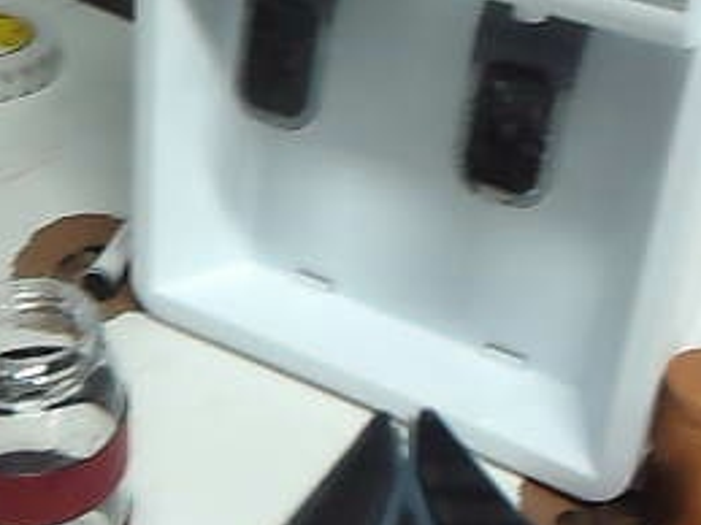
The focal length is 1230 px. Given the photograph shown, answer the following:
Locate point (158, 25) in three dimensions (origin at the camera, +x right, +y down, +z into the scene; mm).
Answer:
(-81, -99, 512)

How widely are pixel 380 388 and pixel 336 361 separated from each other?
0.024m

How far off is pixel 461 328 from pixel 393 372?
0.037 meters

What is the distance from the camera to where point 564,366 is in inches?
20.98

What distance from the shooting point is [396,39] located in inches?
19.26

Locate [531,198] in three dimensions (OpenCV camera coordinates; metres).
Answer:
(0.068, -0.024, 0.457)

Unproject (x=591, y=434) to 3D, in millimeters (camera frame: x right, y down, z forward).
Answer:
(98, 69, 511)

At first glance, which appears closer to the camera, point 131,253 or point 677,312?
point 677,312

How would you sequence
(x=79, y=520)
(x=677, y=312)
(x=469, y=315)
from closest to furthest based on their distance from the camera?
(x=79, y=520) < (x=677, y=312) < (x=469, y=315)

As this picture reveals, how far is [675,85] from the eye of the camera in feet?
1.425

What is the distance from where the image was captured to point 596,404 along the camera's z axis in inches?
20.02

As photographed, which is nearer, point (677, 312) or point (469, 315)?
point (677, 312)

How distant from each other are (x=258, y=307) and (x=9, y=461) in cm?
20.8

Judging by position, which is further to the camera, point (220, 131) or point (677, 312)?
point (220, 131)

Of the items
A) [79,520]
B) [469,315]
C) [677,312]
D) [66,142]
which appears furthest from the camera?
[66,142]

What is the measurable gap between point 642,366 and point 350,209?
0.152 meters

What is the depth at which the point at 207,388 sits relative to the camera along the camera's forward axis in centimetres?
55.6

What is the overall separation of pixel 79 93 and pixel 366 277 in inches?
12.26

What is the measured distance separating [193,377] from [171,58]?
0.472ft

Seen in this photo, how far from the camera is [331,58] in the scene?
1.676ft

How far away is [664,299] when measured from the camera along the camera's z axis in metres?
0.459

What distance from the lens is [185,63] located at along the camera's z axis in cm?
53.0

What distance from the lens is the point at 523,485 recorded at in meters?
0.518
